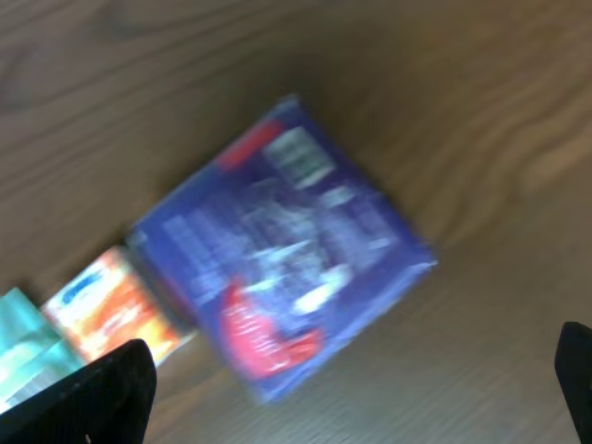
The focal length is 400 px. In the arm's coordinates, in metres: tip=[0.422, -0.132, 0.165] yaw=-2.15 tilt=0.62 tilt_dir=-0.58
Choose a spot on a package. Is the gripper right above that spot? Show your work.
Package: pixel (283, 250)
Going straight down, the gripper lands at: (344, 329)
Error right in the picture ≈ -0.033 m
Error up in the picture ≈ 0.041 m
Picture right, in the arm's axes = (cos(yaw), sin(yaw)) = (cos(-2.15), sin(-2.15)) = (-0.547, -0.837)
Picture up, in the arm's axes = (-sin(yaw), cos(yaw)) = (0.837, -0.547)
Move = error right × picture right + error up × picture up = -0.033 × (-0.547, -0.837) + 0.041 × (0.837, -0.547) = (0.052, 0.005) m
New position = tip + move = (0.422, -0.132) + (0.052, 0.005) = (0.474, -0.127) m
Distance to move = √(0.052² + 0.005²) = 0.052 m
Lined up (within 0.02 m)? 0.052 ≥ 0.02, so no
